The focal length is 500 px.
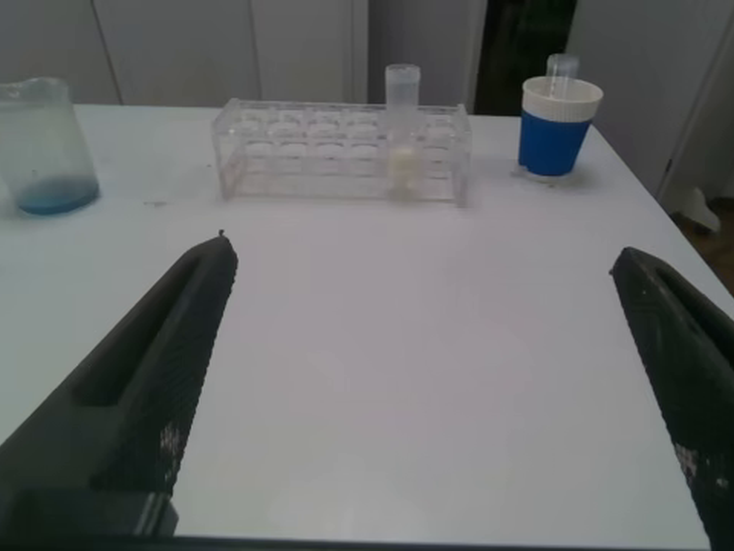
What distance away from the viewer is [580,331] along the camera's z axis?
352 millimetres

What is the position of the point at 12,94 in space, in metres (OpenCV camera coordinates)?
(-0.312, -0.160, 0.446)

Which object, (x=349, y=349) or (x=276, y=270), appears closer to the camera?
(x=349, y=349)

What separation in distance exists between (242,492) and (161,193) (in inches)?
13.31

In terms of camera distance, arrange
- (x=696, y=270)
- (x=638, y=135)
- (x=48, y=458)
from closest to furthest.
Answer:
1. (x=48, y=458)
2. (x=696, y=270)
3. (x=638, y=135)

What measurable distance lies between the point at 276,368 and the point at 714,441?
277 millimetres

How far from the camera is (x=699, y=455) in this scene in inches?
3.23

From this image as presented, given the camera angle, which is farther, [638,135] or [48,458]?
[638,135]

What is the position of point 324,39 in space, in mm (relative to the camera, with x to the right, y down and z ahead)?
(-90, -514, 1083)

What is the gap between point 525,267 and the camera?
0.41 meters

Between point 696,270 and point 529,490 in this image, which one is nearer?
point 529,490

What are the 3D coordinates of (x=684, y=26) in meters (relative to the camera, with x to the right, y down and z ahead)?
(0.864, -0.676, 1.313)

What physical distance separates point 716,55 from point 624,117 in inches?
10.53

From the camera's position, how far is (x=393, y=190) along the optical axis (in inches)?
19.22

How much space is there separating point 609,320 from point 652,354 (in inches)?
11.33

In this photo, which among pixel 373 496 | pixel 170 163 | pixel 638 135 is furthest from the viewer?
pixel 638 135

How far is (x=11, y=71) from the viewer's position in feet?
4.35

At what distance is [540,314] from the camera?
14.35 inches

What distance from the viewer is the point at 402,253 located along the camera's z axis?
424 mm

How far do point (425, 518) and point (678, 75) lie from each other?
159.1cm

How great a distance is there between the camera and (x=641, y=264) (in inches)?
4.18

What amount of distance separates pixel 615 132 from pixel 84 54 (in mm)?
1551

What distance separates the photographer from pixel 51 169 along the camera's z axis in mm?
445
